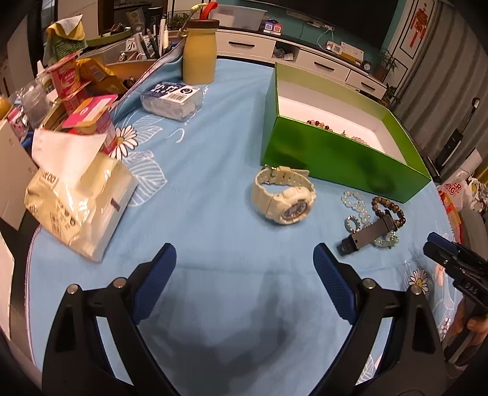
which way does the blue flowered cloth @ (244,318) move in the image to get to the yellow jar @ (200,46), up or down?
[1] up
[2] down

1

Considering only the image's vertical axis, to reach the blue flowered cloth @ (244,318), which way does the box @ (390,168) need to move?
[1] up
[2] down

2

The box @ (390,168) is fixed in place; which horizontal direction should the blue flowered cloth @ (244,318) be shifted to reach it?
[1] right
[2] left

1

quick one: in the image, would the white watch go down or up to get to the blue flowered cloth @ (244,318)?
[1] down
[2] up

1

Which side of the image would the white watch move toward on its way to the box @ (390,168), the left or the right?
[1] left
[2] right

2

